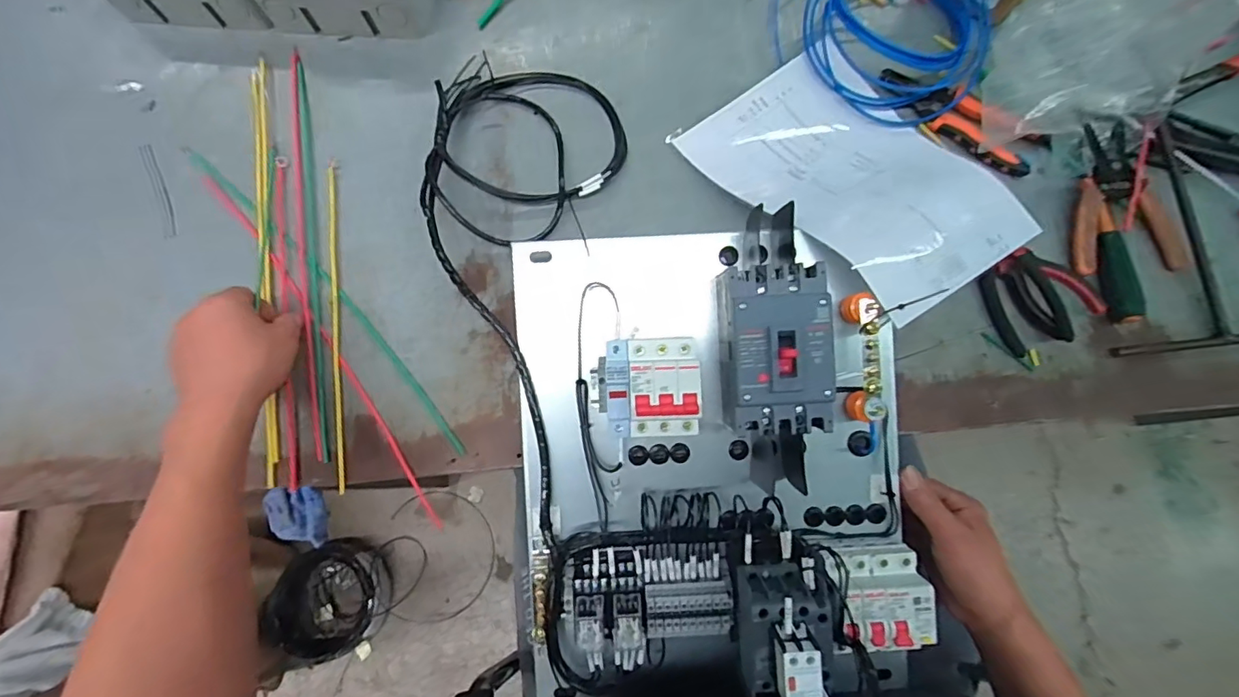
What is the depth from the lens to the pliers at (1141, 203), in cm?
53.0
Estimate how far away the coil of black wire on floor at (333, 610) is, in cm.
100.9
